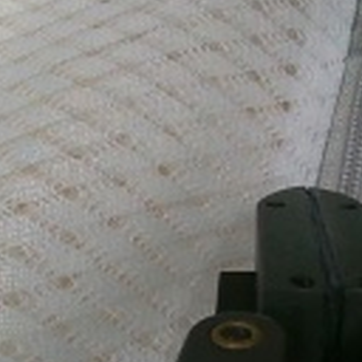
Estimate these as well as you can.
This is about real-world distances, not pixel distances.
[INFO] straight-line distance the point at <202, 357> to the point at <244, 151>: 6 cm
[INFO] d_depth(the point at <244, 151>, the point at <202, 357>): 6 cm
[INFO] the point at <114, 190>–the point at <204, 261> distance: 2 cm
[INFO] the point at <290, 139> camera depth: 12 cm
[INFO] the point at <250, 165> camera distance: 12 cm
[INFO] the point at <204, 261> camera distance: 11 cm
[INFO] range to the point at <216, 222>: 11 cm
